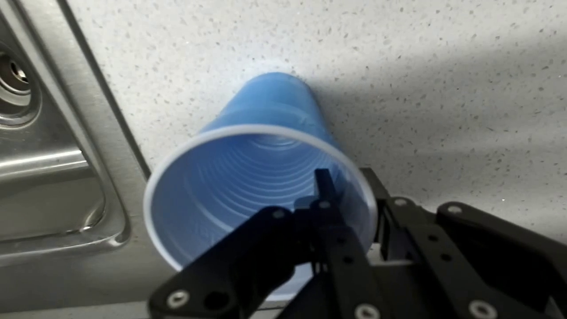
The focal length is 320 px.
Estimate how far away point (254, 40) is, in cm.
20.8
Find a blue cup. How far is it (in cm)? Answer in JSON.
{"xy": [241, 169], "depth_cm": 20.8}
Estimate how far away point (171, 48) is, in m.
0.214
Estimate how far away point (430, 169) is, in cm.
25.0
